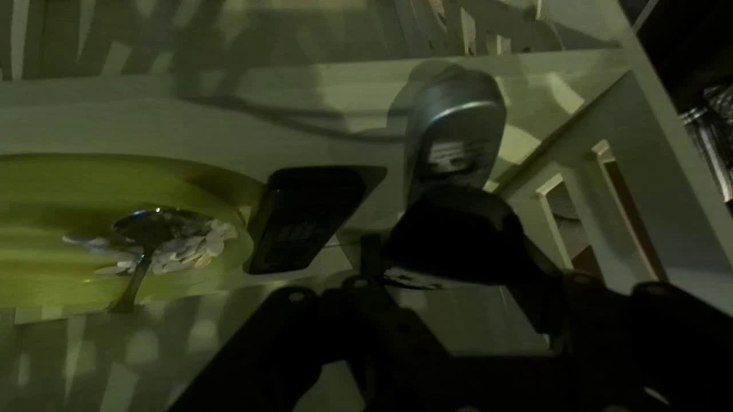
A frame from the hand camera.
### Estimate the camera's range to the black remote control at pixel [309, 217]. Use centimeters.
24.3

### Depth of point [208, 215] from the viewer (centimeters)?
20.7

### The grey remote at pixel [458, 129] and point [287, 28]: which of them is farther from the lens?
point [287, 28]

